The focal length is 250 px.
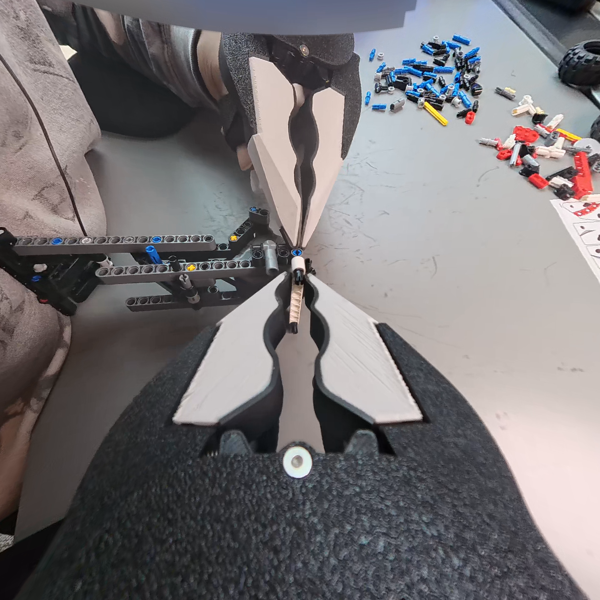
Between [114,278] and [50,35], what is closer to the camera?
[114,278]

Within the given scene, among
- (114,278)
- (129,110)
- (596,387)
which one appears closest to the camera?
(114,278)

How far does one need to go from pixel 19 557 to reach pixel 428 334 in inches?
11.25

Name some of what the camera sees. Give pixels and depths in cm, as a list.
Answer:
- black tyre (581, 65): 28.2 cm
- instruction sheet (584, 227): 22.9 cm
- blue pin (296, 252): 15.7 cm
- grey desk (422, 292): 20.9 cm

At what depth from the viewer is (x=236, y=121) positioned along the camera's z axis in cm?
15.7

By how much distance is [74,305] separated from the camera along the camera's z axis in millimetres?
188

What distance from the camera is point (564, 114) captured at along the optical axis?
11.20 inches

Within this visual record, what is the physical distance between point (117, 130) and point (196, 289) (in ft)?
0.83

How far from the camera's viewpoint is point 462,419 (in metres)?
0.06

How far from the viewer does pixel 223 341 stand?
0.09 metres

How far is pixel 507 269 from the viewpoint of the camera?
0.705 feet

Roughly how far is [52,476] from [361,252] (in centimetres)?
27.4

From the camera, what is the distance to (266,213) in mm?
177

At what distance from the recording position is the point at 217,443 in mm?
61

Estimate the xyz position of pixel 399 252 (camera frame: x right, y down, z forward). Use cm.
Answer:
(8.9, -4.2, 22.3)

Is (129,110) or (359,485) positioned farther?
(129,110)

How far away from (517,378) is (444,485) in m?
0.19

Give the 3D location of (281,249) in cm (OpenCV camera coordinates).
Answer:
(-1.2, -3.2, 16.0)
